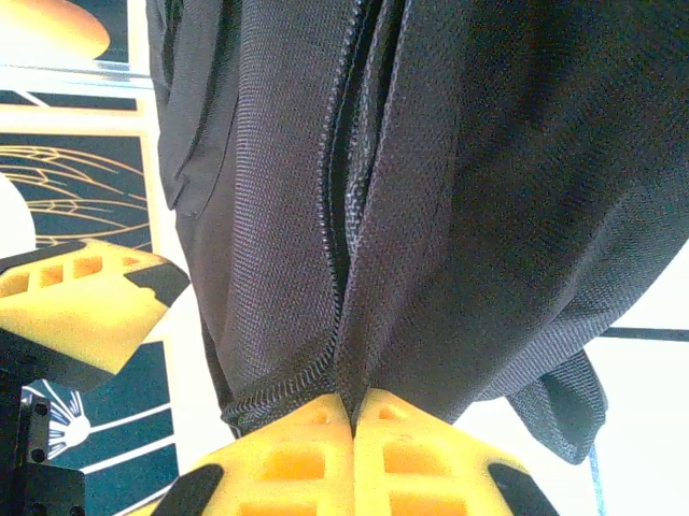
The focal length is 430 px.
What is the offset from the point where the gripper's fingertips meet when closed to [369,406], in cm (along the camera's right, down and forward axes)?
(0.3, -0.6, -1.1)

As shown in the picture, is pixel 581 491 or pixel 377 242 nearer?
pixel 377 242

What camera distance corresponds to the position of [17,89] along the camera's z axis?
65.0cm

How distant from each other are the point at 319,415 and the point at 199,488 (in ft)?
0.090

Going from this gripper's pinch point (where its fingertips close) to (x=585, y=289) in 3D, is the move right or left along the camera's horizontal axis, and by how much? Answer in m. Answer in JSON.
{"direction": "right", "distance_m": 0.068}

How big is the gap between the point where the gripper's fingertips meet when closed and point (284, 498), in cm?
3.7

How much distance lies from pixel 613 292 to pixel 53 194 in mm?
768

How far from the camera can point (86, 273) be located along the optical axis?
0.155 m

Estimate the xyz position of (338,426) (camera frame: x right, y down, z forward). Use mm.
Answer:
(-1, 29, 75)

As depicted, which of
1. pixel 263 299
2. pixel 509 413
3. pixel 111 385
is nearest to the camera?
pixel 263 299

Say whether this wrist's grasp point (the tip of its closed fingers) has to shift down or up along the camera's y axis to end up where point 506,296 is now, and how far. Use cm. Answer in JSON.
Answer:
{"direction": "up", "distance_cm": 2.5}

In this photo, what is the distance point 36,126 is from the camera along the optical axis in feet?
2.164

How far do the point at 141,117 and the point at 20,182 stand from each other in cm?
21.0

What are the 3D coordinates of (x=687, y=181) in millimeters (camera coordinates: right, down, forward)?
(86, -20, 105)

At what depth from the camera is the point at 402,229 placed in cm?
8.9

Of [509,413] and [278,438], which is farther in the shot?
[509,413]

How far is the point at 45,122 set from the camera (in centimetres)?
66.6

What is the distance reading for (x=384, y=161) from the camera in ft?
0.276

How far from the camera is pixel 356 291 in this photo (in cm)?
9.0

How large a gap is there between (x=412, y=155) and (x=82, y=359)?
0.505ft

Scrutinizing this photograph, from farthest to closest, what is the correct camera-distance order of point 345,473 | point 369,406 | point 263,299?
1. point 263,299
2. point 369,406
3. point 345,473

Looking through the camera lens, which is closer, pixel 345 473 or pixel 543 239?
pixel 345 473

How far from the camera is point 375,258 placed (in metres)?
0.089

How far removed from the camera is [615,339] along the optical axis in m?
0.147

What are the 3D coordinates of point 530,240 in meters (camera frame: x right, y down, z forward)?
(0.051, -0.006, 0.117)

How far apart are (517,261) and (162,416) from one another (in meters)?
0.718
